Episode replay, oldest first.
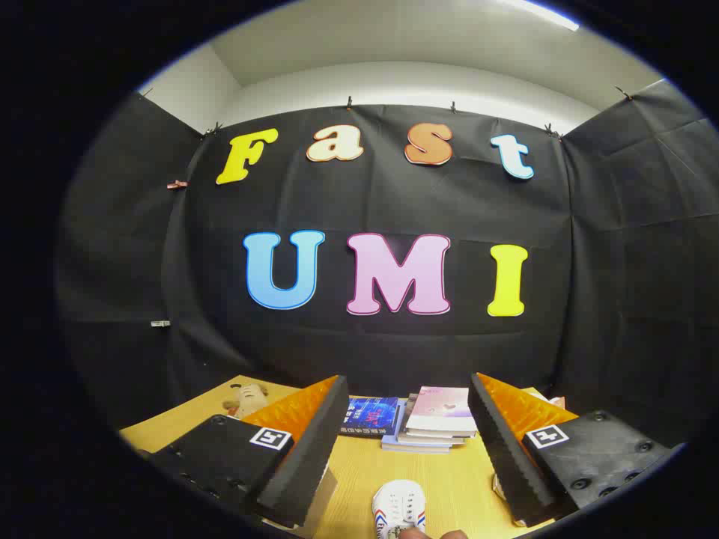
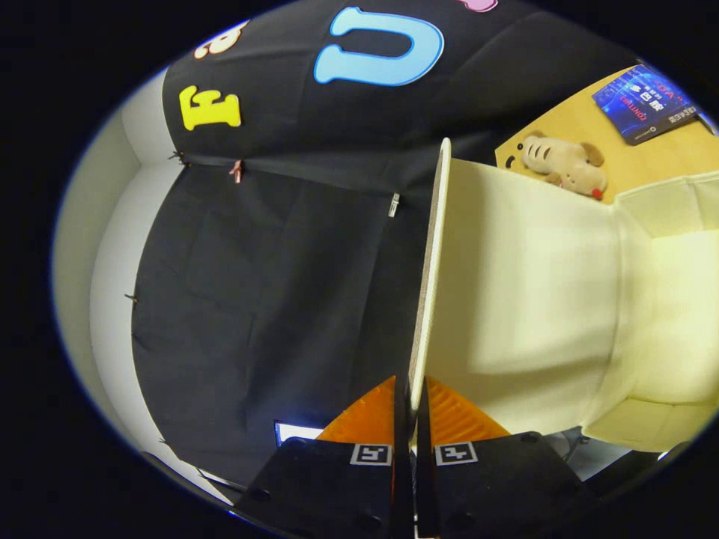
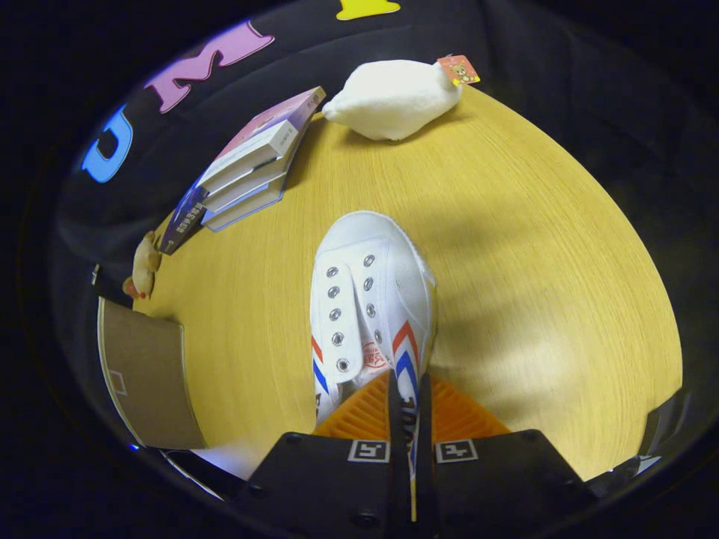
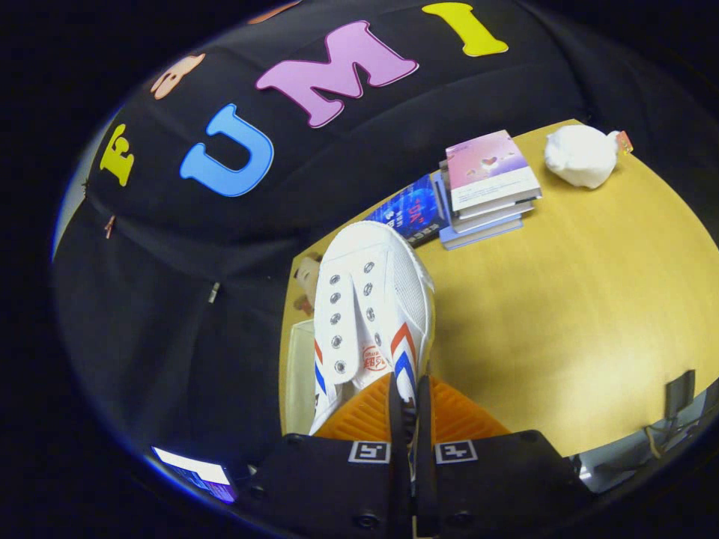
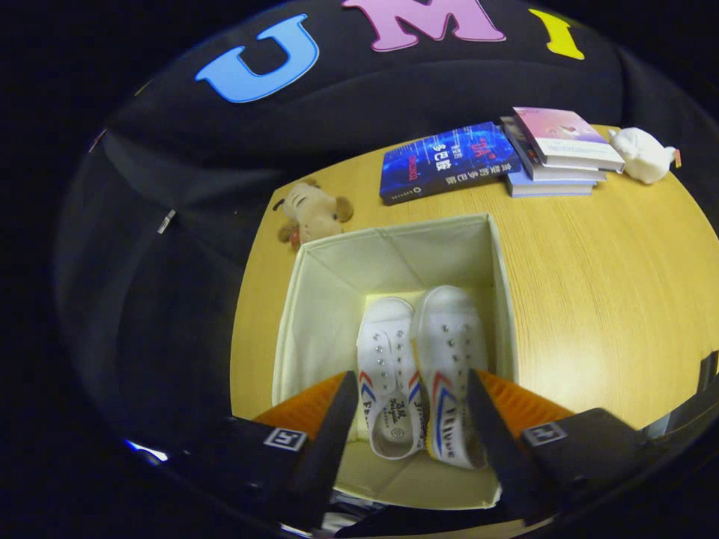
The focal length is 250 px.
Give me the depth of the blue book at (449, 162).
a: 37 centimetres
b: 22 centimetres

a

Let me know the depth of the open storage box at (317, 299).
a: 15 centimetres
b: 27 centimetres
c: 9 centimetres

b

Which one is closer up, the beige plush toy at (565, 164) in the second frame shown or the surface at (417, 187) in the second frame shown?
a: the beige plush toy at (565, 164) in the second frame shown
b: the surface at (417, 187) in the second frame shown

a

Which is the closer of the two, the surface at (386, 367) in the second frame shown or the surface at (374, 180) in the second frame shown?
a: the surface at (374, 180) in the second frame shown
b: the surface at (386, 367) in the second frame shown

b

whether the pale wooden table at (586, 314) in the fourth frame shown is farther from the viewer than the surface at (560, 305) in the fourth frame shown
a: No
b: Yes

a

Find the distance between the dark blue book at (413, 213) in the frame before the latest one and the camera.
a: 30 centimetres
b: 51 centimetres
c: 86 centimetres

b

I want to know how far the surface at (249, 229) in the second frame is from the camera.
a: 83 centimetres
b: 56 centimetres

a

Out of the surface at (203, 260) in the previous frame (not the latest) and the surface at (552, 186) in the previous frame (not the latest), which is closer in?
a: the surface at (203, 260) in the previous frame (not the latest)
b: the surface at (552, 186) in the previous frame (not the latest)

b

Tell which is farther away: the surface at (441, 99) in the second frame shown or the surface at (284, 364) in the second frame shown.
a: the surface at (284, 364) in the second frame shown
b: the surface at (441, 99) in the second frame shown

a

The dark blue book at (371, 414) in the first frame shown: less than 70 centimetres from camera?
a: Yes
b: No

a

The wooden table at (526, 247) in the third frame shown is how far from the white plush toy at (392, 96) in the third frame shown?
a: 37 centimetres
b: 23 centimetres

b

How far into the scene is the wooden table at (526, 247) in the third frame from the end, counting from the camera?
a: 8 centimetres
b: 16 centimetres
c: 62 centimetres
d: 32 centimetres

b

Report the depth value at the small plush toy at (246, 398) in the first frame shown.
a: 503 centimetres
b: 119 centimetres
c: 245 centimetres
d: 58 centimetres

d

